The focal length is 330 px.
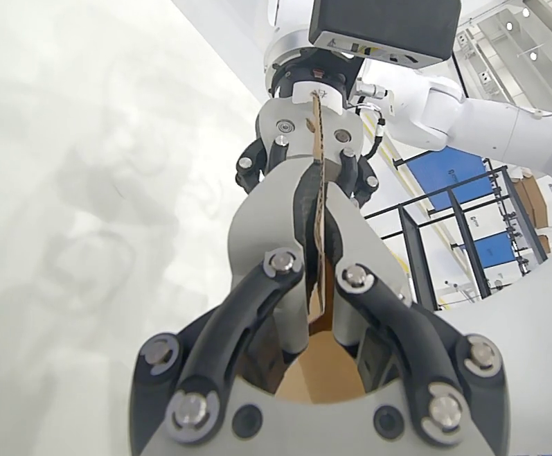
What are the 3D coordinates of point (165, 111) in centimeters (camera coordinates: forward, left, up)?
(43.0, 14.2, 14.9)

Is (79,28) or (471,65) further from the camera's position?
(471,65)

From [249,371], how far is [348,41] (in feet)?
0.452

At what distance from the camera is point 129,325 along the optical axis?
322 mm

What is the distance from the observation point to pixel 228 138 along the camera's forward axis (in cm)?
52.9

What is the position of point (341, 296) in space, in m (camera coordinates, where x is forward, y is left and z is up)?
(0.087, -0.017, -0.018)

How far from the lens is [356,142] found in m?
0.211

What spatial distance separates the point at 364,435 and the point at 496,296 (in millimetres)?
524

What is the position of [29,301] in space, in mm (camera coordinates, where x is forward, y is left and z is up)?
(263, 178, -53)

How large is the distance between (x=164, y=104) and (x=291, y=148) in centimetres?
29.4

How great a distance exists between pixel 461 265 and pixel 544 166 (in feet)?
13.077

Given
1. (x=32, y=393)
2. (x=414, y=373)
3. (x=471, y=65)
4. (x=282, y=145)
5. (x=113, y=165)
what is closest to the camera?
(x=414, y=373)

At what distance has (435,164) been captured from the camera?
3518 mm

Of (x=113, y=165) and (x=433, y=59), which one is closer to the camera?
(x=433, y=59)

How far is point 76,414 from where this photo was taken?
0.878 ft

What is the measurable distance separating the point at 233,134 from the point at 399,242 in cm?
271.6

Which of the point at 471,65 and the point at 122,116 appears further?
the point at 471,65

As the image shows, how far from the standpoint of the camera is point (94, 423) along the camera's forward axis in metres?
0.276

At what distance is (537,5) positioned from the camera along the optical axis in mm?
3966

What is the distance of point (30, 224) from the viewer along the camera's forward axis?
10.90 inches

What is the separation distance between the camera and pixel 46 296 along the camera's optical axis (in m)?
0.273

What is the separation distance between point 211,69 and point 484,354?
0.574 m

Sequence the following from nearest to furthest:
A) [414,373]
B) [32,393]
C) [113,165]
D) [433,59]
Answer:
1. [414,373]
2. [433,59]
3. [32,393]
4. [113,165]
